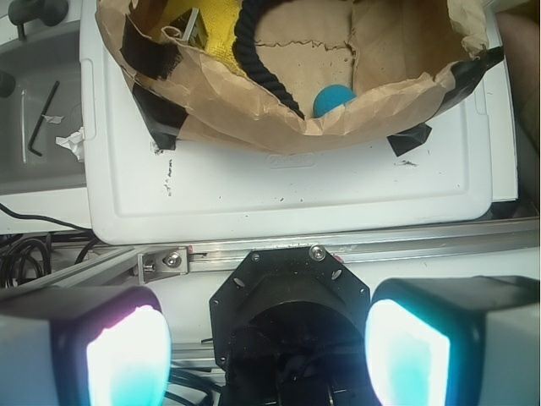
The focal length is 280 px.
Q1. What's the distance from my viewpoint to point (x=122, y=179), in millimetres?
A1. 288mm

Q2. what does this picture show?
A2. a view from a gripper with lit-up fingers, looking down at an open paper bag of objects on a white surface beside a metal rail.

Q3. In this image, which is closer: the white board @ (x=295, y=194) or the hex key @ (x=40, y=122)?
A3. The white board

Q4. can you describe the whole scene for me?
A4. a brown paper bag with black tape on it sits open on a white plastic surface, with a black rope, something yellow and a blue ball inside. to the left is a grey bin with a few small items in it, and below are a metal rail, some black cables and a black round mount. two glowing gripper fingers come in from the bottom corners.

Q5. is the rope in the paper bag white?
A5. no, the rope in the bag is black.

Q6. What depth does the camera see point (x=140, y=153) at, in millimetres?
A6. 287mm

